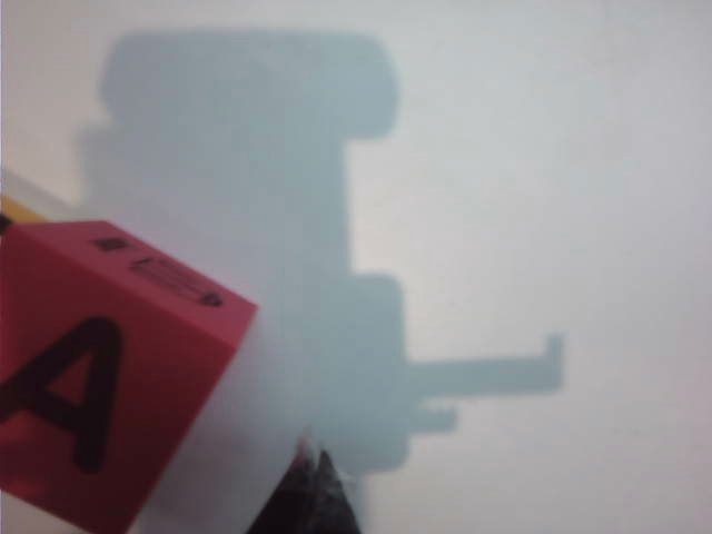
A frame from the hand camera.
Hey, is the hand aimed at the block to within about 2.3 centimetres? no
